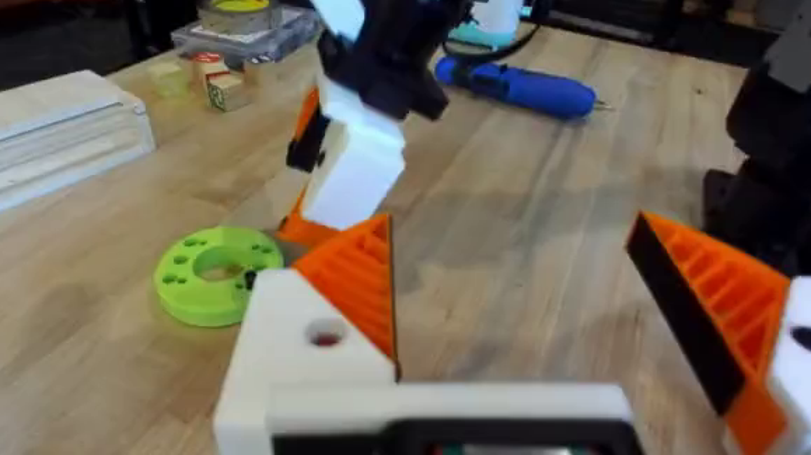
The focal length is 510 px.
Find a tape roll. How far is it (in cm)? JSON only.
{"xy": [237, 13], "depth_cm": 68.1}
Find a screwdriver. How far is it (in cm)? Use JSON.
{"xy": [555, 95], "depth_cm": 61.0}
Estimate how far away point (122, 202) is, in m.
0.448
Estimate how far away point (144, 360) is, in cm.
32.4
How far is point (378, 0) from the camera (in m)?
0.262
